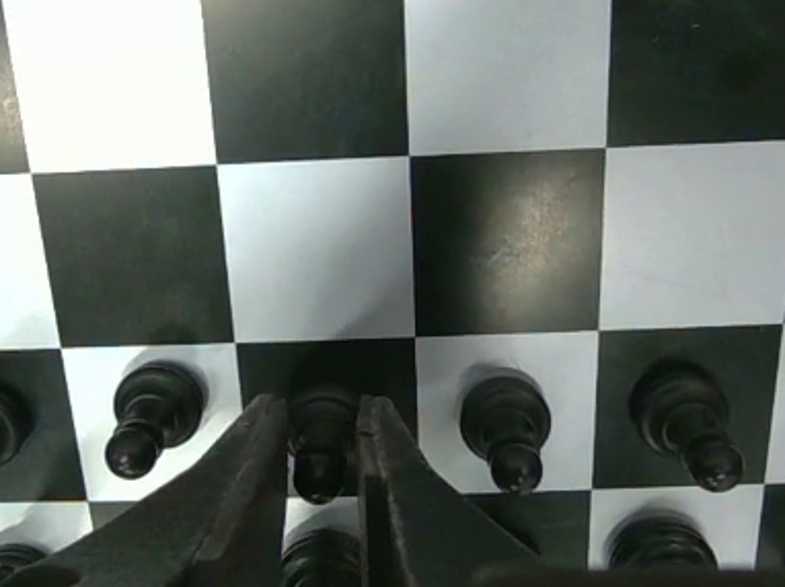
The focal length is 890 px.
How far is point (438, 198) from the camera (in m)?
0.145
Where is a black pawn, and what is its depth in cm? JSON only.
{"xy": [323, 448], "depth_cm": 15.0}
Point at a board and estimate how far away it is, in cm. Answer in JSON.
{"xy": [500, 62], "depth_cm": 13.8}
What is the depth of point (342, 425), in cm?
15.4
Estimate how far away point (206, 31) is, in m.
0.138
